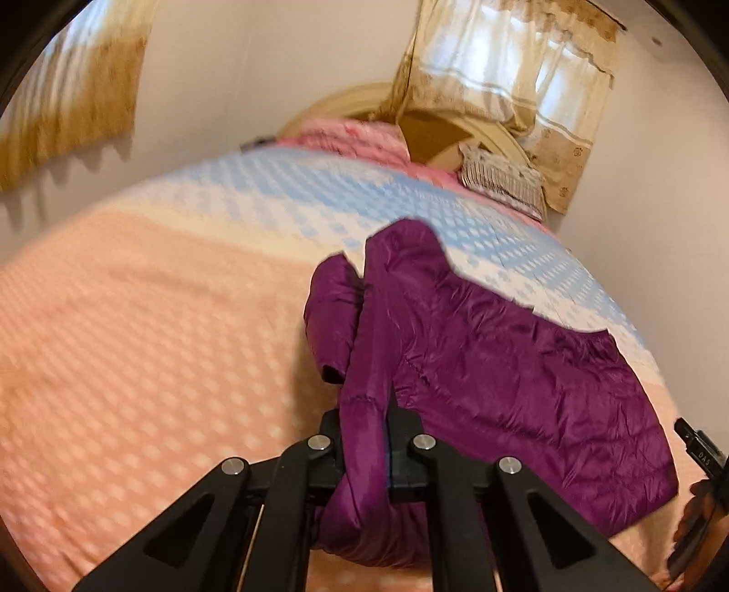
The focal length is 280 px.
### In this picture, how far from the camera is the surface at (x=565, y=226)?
Approximately 154.1 centimeters

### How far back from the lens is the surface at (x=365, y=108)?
Approximately 138.5 centimeters

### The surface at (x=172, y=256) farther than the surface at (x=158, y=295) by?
Approximately 5.7 centimeters

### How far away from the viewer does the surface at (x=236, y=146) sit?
Approximately 164.9 centimeters

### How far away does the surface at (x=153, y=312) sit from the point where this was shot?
Approximately 21.5 centimeters

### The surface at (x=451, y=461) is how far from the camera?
Approximately 6.8 centimeters

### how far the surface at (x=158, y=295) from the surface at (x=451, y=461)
Approximately 29.6 centimeters

